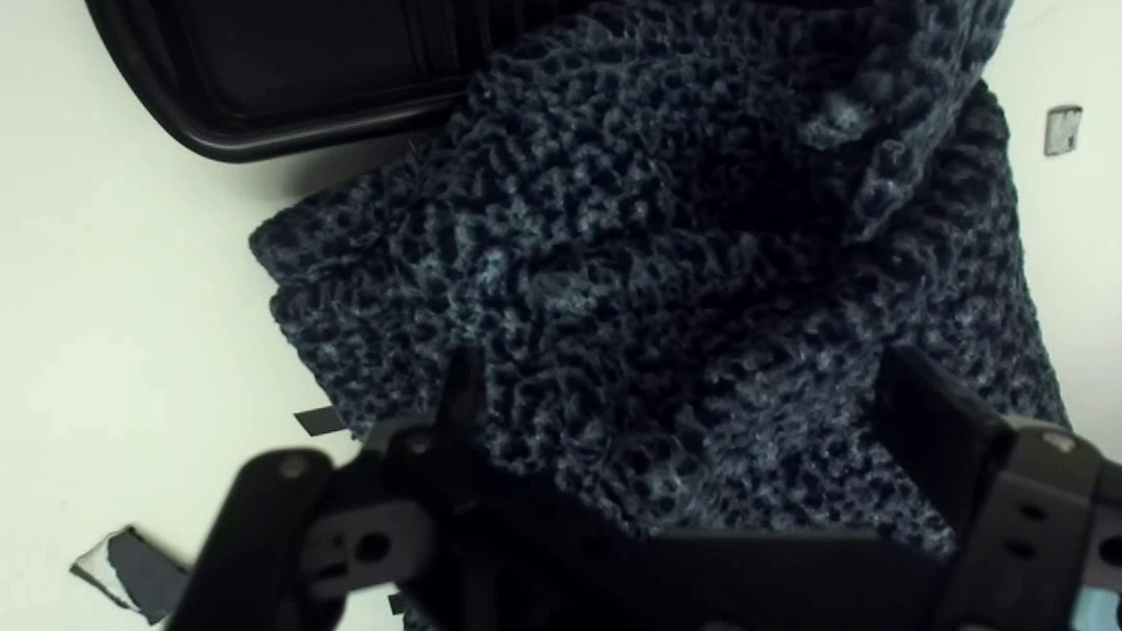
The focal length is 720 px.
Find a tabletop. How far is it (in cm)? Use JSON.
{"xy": [100, 296], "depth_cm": 38.8}
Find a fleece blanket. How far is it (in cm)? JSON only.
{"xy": [652, 268], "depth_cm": 27.1}
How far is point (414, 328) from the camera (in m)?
0.283
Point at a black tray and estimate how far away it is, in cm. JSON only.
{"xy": [288, 31], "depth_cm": 33.3}
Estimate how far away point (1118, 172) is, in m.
0.409
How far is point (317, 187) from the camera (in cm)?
37.1
